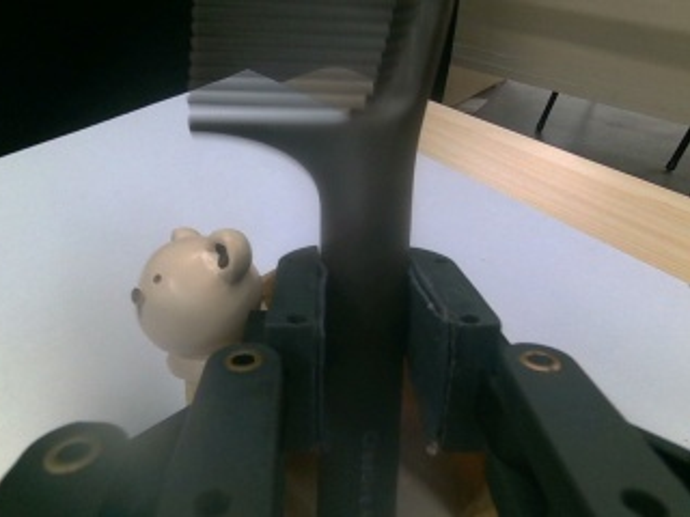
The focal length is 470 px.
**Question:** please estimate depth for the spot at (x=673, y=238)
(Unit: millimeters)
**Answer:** Looks like 267mm.

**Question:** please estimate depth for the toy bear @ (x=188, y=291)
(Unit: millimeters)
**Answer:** Looks like 87mm.

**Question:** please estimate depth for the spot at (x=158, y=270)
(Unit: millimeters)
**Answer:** Looks like 90mm.

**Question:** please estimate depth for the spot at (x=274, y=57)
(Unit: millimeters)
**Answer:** Looks like 84mm.

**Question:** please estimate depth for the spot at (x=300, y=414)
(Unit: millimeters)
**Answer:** Looks like 75mm.

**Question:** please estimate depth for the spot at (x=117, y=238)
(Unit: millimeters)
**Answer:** Looks like 268mm.

